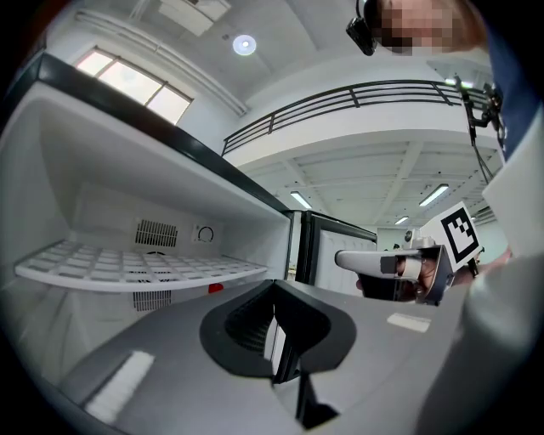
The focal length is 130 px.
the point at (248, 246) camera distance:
0.306 m
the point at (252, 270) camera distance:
0.227 m
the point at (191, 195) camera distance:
0.156 m
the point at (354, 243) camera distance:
0.358 m
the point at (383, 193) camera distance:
2.452 m
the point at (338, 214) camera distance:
4.466 m
